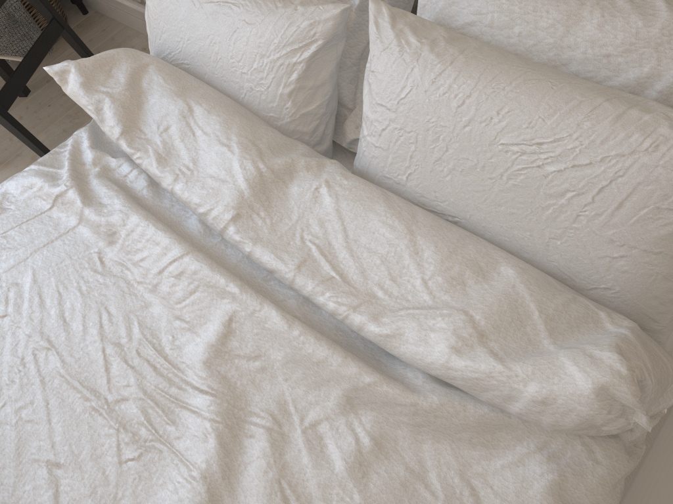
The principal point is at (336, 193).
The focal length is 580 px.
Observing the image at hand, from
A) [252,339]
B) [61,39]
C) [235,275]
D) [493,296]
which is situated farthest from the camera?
[61,39]

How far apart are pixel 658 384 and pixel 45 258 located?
0.94m

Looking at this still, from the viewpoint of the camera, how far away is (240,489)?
0.71 m

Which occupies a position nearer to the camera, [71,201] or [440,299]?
[440,299]

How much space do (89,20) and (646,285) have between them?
2.34 metres

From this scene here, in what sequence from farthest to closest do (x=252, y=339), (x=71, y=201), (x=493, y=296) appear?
1. (x=71, y=201)
2. (x=252, y=339)
3. (x=493, y=296)

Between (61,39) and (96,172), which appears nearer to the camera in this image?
(96,172)

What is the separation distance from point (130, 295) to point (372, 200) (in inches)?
16.5

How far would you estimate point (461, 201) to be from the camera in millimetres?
793

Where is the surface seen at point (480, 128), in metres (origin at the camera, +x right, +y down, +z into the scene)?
(0.18, -0.08, 0.74)

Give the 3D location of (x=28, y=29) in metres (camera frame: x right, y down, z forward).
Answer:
(-1.14, -0.61, 2.15)

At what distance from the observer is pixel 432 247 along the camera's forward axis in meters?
0.76

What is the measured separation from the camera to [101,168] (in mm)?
1086

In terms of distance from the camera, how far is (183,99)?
1027mm

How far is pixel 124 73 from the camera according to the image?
1079 millimetres

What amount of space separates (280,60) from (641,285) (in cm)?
63

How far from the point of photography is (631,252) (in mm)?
666

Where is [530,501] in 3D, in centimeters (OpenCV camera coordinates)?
(21, 34, 63)

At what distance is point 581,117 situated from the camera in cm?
67

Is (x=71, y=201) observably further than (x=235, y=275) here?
Yes

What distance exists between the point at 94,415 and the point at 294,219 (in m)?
0.39

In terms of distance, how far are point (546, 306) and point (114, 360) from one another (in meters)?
0.61

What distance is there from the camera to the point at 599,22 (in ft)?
2.37
